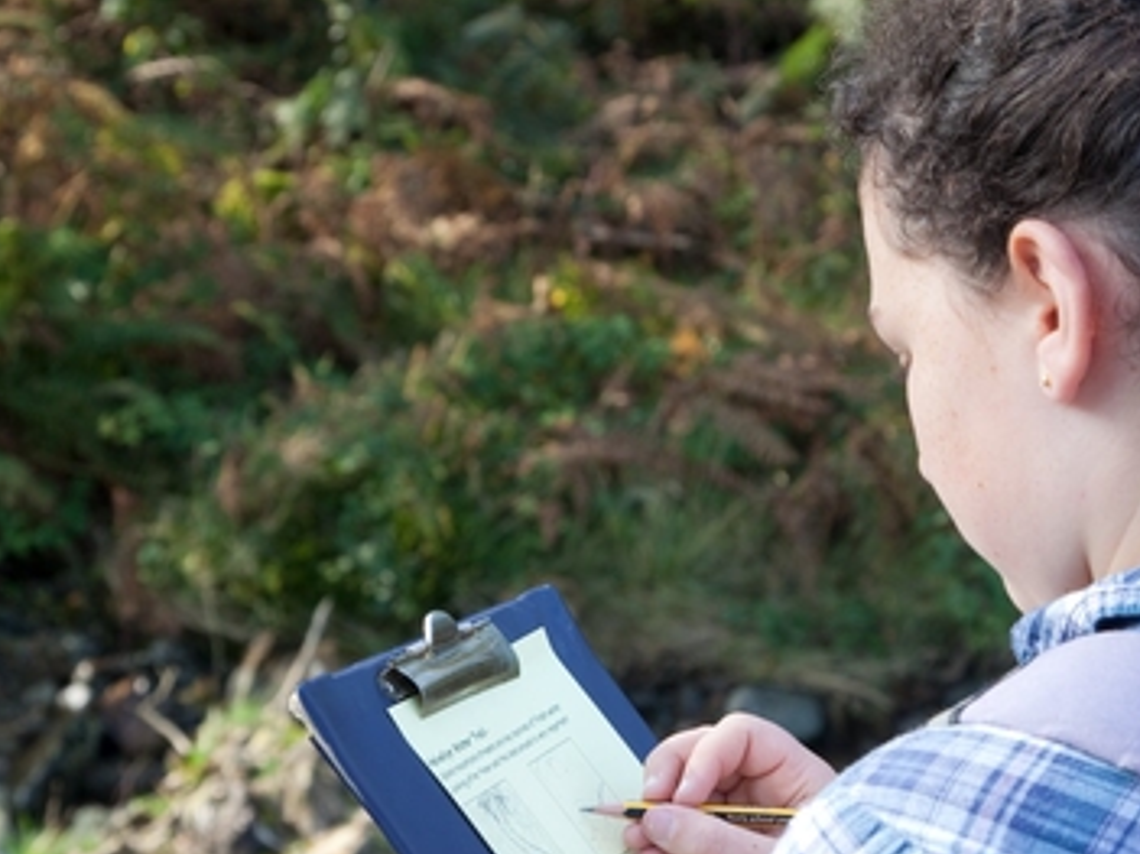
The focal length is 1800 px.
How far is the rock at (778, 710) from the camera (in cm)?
456.2
